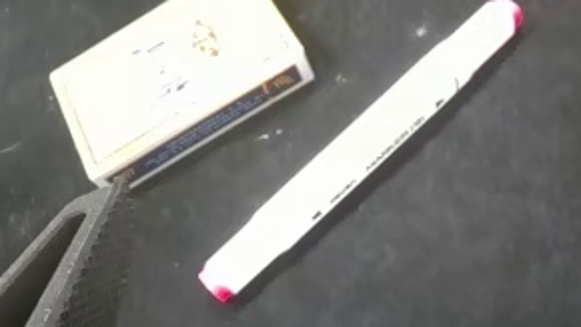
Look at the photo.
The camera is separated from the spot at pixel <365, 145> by 9.1 in.
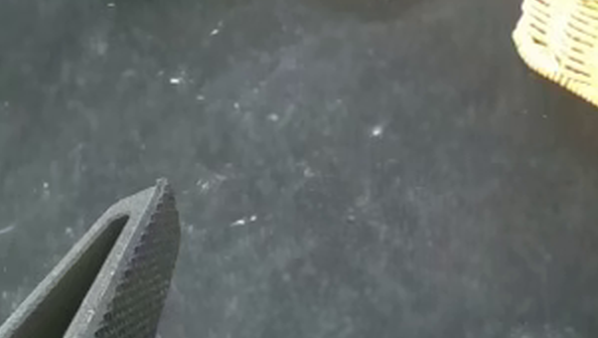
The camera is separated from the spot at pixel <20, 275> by 12.0 in.
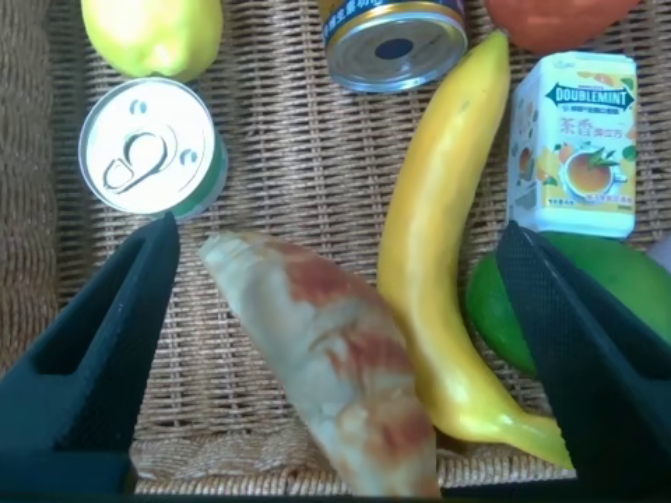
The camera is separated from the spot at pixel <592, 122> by 8.0 in.
